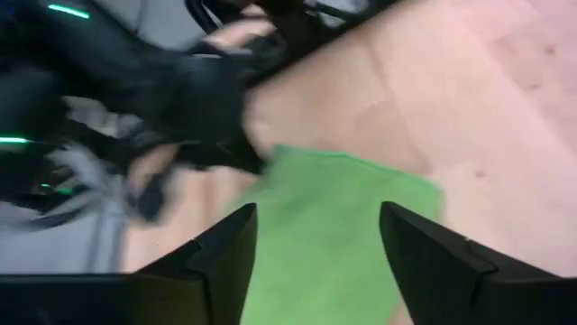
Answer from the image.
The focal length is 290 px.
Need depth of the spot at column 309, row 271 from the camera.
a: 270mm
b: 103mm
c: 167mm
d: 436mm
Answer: a: 270mm
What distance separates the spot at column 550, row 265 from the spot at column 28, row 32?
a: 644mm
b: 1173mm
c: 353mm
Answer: c: 353mm
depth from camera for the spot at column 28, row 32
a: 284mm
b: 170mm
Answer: b: 170mm
